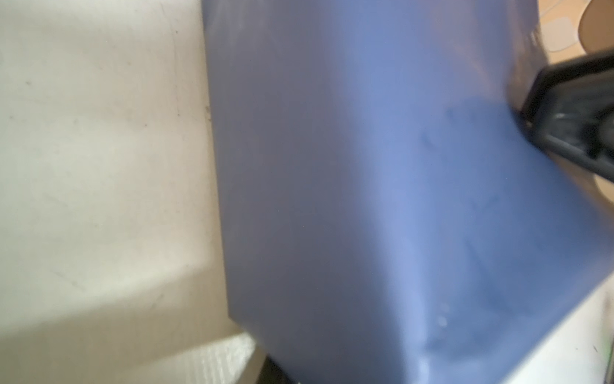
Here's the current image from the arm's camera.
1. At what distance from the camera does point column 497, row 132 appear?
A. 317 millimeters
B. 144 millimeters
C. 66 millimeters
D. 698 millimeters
C. 66 millimeters
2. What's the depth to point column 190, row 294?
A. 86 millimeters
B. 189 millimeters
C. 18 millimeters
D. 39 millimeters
A. 86 millimeters
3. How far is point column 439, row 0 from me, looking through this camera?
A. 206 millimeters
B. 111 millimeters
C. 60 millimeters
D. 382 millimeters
C. 60 millimeters
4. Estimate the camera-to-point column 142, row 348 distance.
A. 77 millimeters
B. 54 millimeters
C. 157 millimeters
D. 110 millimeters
A. 77 millimeters
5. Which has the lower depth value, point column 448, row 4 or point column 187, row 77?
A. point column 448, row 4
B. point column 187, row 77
A. point column 448, row 4
